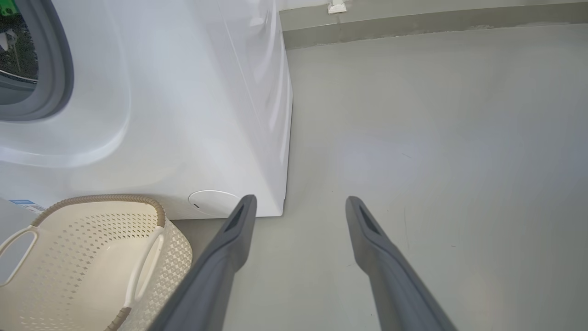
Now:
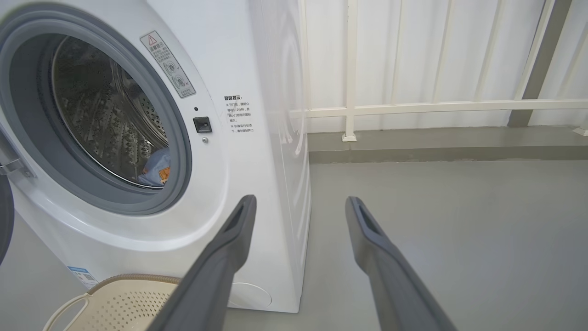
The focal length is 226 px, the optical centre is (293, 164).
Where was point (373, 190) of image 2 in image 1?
[367, 72]
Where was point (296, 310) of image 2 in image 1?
[279, 212]
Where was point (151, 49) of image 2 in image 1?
out of view
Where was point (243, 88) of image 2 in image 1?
out of view
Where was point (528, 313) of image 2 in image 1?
[544, 193]
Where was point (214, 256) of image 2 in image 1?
on the gripper
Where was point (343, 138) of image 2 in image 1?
[330, 8]
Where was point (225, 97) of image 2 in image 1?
out of view
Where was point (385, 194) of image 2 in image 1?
[382, 75]
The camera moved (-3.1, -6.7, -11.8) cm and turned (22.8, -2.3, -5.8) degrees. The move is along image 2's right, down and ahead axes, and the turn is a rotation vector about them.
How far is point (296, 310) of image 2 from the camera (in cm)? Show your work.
Same point in image 1: (279, 212)
Lens distortion: small
With the camera's turn undone = (279, 212) rotated by (-22.8, 2.3, 5.8) degrees = (276, 319)
Disparity in x = 276 - 296 = -20 px
Pixels from centre = 276 - 293 = -17 px
Depth = (focal length · move right - pixels from centre · move ahead) / disparity = (226 · (-3.1) - (-17) · (-11.8)) / (-20) = (-700.6 - 200.6) / (-20) = -901.2 / (-20) = 45.1 cm
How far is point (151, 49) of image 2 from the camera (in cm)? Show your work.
Same point in image 1: out of view, so can't triangulate
Depth by eye ≈ 25.8 cm
